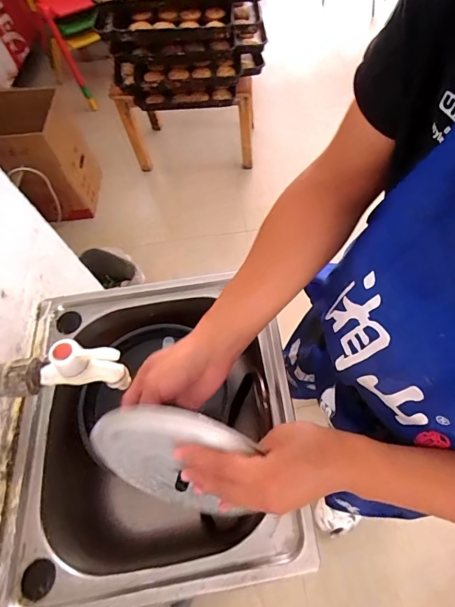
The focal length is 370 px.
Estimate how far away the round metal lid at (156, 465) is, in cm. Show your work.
Opposite edges: (102, 464), (252, 513)
Physical size ≈ 17.5 cm
Size in the image = √((252 − 102)² + (513 − 464)²) = 158 px
Distance = focal length × physical size ÷ size in the image = 370 × 17.5 ÷ 158 = 41.0 cm
